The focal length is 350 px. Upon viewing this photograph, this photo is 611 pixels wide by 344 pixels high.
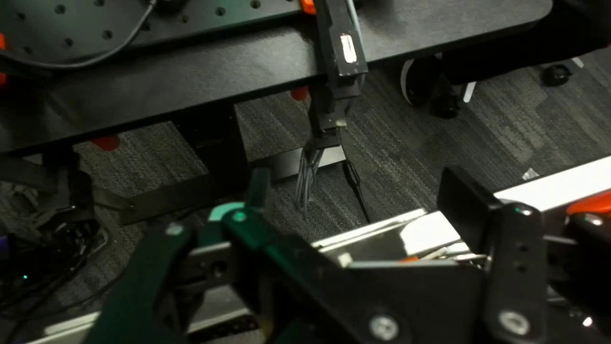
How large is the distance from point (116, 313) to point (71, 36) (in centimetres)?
23.6

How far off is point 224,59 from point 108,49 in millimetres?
77

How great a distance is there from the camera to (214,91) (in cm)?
26.0

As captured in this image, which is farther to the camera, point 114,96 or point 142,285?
point 114,96

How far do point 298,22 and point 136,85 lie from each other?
13.0cm

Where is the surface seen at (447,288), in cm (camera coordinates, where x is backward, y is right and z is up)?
(-8.2, 3.3, -2.7)

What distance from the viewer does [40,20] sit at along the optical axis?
236mm

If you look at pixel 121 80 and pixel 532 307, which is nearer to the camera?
pixel 532 307

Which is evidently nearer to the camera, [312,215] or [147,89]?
[147,89]

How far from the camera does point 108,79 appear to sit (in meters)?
0.25

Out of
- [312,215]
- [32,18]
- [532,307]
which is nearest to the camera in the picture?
[532,307]

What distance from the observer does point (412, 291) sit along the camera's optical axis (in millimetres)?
82

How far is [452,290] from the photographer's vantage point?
8.2 cm

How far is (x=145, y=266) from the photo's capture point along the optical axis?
8.8 centimetres

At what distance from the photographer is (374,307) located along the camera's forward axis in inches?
2.70

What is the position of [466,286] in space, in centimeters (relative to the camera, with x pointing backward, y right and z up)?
(-8.3, 3.8, -2.7)

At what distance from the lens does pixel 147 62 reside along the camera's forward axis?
258mm

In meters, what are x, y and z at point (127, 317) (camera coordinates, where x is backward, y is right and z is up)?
(-0.072, -0.037, -0.030)

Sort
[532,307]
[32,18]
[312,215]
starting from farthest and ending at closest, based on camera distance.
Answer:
[312,215]
[32,18]
[532,307]

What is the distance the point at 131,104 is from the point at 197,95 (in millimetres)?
46

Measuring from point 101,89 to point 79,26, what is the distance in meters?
0.04

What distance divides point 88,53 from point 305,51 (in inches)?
5.94

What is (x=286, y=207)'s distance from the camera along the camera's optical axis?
1012mm
